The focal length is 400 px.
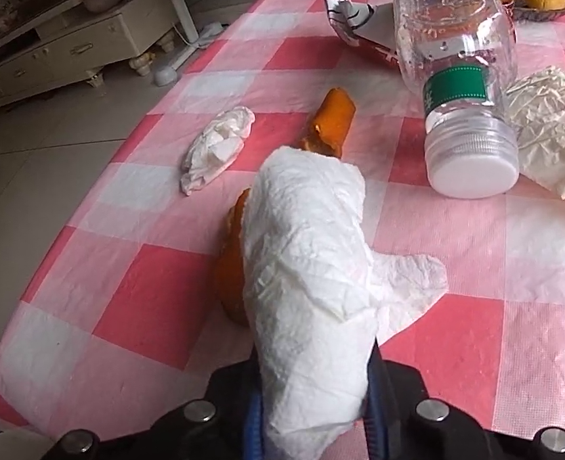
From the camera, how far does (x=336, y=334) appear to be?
8.1 centimetres

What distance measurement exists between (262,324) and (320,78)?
212 millimetres

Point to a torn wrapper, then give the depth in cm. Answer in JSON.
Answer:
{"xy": [350, 20], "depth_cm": 24.4}

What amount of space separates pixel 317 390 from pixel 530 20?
343 millimetres

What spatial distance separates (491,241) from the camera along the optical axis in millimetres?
149

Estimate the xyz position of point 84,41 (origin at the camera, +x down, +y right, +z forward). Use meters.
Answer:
(-0.750, -0.808, 1.359)

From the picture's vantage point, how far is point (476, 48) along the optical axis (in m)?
0.151

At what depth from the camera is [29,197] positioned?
115.7cm

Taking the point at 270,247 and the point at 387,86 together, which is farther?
the point at 387,86

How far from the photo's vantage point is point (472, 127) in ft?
0.461

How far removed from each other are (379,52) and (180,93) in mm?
152

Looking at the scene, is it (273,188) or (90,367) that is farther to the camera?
(90,367)

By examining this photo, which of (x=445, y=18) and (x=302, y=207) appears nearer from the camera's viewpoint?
(x=302, y=207)

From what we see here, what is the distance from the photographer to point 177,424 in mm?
73

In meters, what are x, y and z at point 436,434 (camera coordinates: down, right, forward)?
(0.040, 0.029, 0.067)

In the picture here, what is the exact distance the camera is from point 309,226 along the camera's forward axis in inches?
3.77

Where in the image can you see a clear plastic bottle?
(453, 57)

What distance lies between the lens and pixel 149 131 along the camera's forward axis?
0.269 meters

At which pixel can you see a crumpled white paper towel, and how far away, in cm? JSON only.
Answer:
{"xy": [310, 281], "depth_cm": 8.6}

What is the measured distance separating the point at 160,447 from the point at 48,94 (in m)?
2.221
